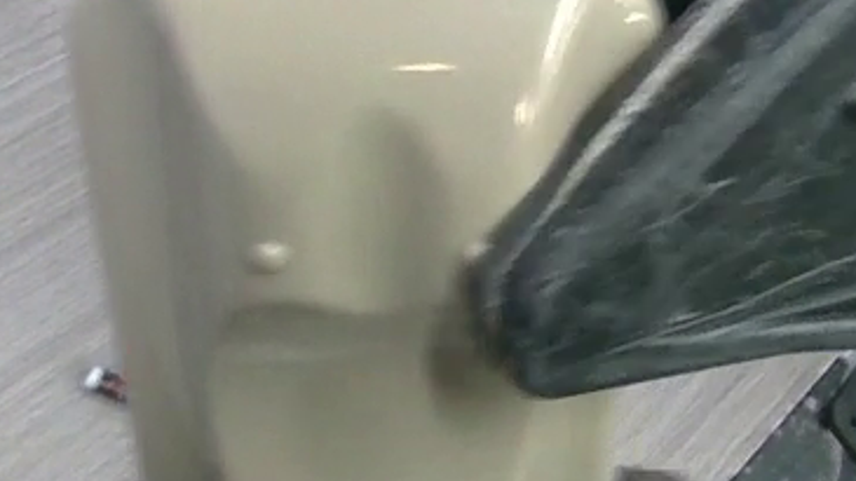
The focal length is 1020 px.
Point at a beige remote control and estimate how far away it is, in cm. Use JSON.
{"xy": [345, 71], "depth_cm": 7.5}
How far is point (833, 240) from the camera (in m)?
0.091
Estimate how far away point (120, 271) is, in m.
0.086
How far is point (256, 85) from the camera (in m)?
0.075
